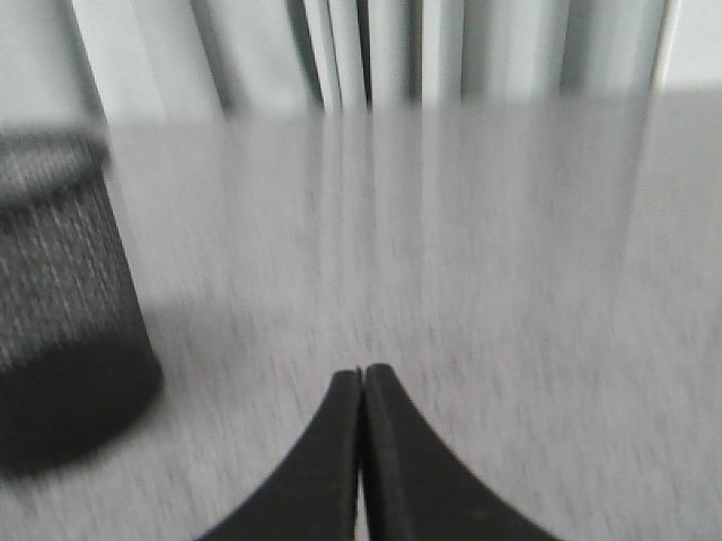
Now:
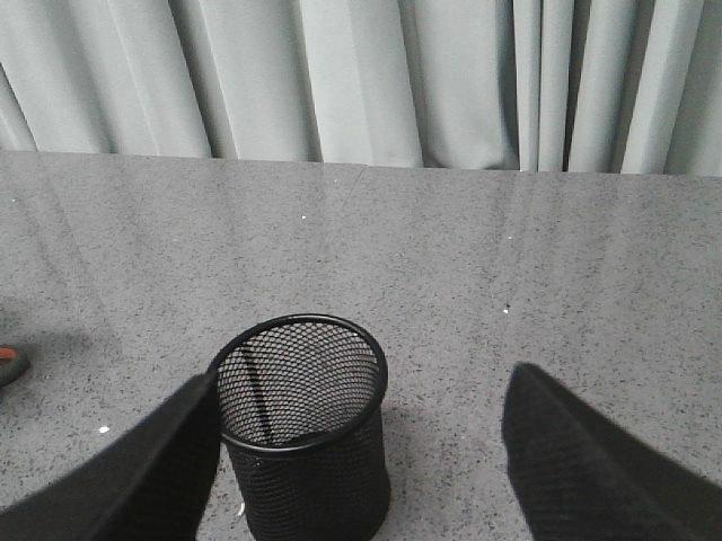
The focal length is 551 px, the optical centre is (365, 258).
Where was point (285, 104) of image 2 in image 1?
[49, 50]
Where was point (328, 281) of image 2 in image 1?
hidden
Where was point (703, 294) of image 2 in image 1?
[501, 173]
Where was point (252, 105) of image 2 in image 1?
[5, 52]
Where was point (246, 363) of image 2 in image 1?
out of view
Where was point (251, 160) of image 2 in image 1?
[12, 122]
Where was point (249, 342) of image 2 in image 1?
out of view
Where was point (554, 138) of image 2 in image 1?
[354, 77]
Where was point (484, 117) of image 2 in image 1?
[282, 60]
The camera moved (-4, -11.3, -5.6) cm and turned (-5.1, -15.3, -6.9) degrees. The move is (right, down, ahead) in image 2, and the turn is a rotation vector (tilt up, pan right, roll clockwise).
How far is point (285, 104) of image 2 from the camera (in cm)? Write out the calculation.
Match in image 1: (49, 50)
Lens distortion: small
Without the rotation = (49, 50) rotated by (5.1, 15.3, 6.9) degrees = (241, -10)
Disparity in y = -10 − 104 = -114 px
Pixels from centre = -10 − 258 = -268 px
Depth = (focal length × move down − pixels from centre × move ahead) ÷ disparity = (551 × (-11.3) − (-268) × (-5.6)) ÷ (-114) = (-6226.3 − 1500.8) ÷ (-114) = -7727.1 ÷ (-114) = 67.8 cm
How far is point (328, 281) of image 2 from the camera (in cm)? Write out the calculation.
Match in image 1: hidden, so can't triangulate
Depth ≈ 49.5 cm
